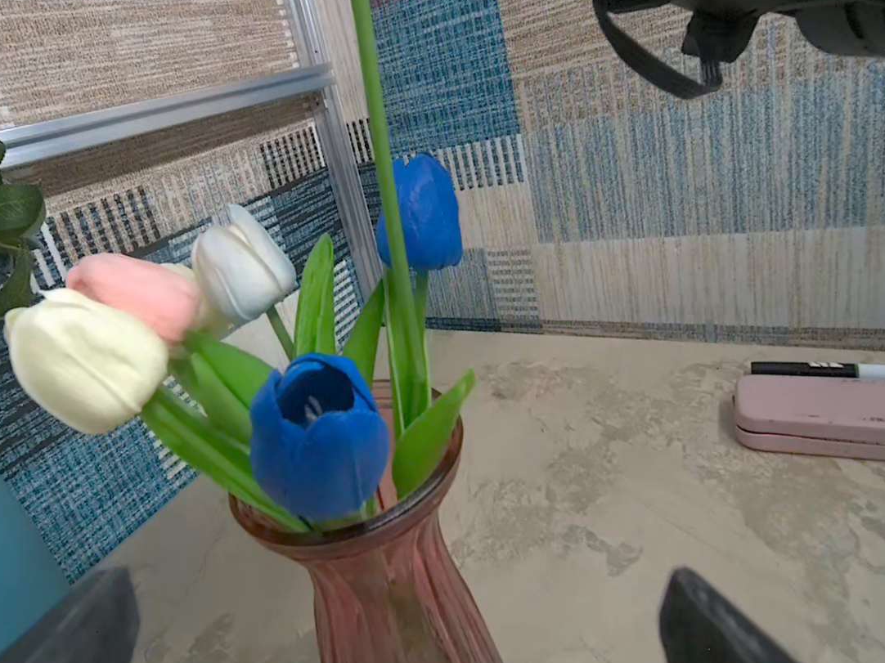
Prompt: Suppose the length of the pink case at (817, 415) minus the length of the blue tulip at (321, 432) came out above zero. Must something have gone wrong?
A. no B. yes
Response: A

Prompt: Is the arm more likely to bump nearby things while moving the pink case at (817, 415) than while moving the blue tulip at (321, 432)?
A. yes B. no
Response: A

